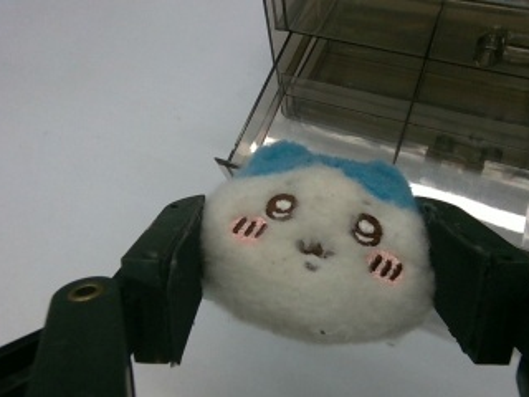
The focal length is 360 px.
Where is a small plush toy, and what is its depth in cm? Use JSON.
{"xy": [319, 273], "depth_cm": 6.9}
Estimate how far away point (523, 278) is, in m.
0.063
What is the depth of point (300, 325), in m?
0.070
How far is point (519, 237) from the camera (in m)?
0.195
